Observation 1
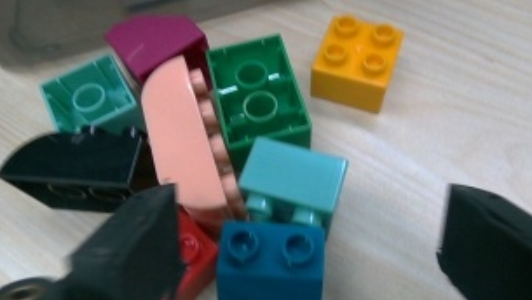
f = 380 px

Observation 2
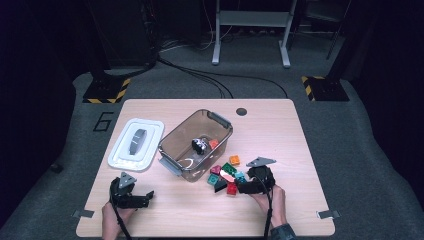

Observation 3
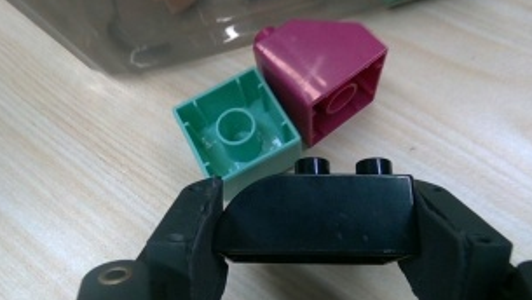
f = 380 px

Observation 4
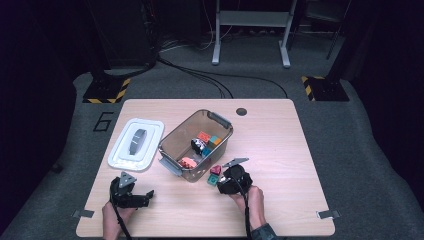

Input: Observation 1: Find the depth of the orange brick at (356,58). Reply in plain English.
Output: That's 15.5 cm.
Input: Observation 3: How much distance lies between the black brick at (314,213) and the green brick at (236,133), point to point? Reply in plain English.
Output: Somewhere around 6.0 cm.
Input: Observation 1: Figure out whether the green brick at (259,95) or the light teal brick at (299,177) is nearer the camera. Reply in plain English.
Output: It looks like the light teal brick is nearer.
